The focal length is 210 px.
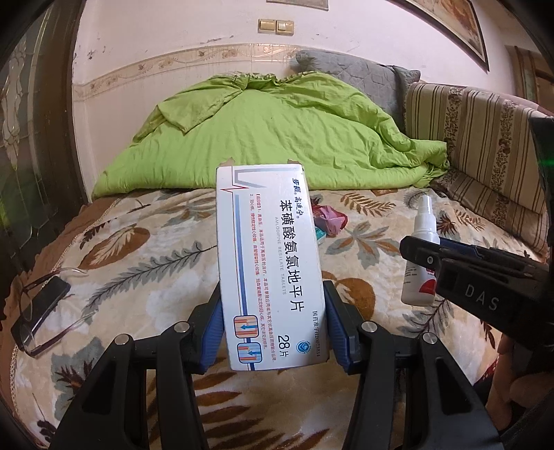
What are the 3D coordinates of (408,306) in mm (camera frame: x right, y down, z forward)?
(172, 98, 224)

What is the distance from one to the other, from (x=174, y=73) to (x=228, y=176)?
3.233 ft

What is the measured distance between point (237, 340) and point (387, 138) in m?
0.855

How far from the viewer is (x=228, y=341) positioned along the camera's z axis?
90 millimetres

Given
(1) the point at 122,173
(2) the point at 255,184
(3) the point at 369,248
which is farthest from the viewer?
(1) the point at 122,173

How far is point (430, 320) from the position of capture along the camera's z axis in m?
0.197

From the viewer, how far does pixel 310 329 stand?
0.094 meters

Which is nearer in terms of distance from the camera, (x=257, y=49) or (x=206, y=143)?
(x=206, y=143)

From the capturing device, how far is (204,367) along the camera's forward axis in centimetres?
6.4

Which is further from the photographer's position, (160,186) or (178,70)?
(178,70)

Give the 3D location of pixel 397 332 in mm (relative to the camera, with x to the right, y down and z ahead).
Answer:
(138, 115, 192)

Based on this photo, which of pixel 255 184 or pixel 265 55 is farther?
pixel 265 55

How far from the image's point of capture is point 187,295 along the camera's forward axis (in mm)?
243

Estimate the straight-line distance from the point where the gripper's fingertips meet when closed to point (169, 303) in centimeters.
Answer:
17.1

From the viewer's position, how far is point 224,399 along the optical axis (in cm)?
13.7

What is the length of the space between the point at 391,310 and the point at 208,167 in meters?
0.530

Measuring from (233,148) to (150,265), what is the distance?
403mm

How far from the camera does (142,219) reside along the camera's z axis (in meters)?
0.404

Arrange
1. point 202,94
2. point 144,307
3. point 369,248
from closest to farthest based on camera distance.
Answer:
point 144,307, point 369,248, point 202,94

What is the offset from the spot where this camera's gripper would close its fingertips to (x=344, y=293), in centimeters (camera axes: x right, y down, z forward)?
(8.9, 4.6, 12.6)

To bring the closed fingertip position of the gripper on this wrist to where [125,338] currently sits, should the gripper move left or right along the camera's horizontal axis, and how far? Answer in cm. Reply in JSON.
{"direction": "left", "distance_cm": 6.0}

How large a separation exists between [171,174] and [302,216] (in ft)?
1.716

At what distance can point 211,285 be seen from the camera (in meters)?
0.260

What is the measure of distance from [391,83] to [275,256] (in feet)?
3.795

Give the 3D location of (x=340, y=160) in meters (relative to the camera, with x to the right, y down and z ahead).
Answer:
(0.209, -0.228, 0.641)

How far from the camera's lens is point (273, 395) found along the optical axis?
143 mm

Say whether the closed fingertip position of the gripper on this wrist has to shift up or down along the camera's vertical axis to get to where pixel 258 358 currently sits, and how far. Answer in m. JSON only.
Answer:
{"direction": "down", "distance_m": 0.026}
